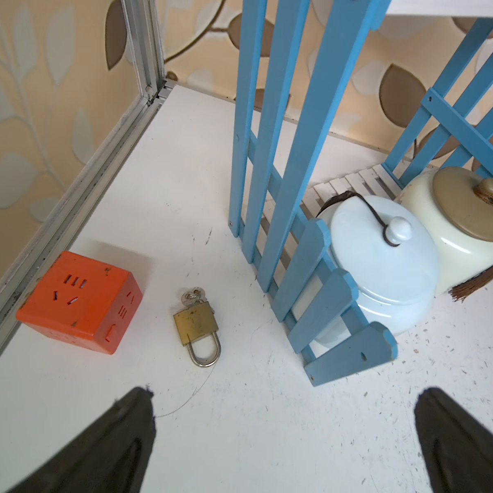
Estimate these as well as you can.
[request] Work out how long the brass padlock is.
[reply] 8 cm
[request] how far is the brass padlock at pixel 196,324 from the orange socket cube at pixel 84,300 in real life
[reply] 10 cm
